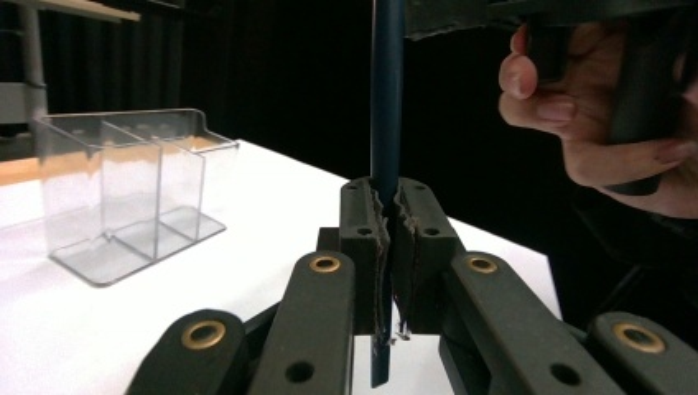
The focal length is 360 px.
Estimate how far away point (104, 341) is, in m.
0.20
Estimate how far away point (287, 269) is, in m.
0.31
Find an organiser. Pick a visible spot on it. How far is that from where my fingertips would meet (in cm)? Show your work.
Where the fingertips would meet: pixel (379, 221), depth ≈ 11.4 cm
Organiser: pixel (137, 167), depth ≈ 23.1 cm
Forward = object depth - fingertip depth = 23.1 - 11.4 = 11.7 cm
Right of the fingertips ≈ -14.7 cm
Down from the fingertips ≈ -2.8 cm
Distance = √(forward² + right² + down²) = √(11.7² + (-14.7)² + (-2.8)²) = 19.0 cm
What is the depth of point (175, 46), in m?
2.35
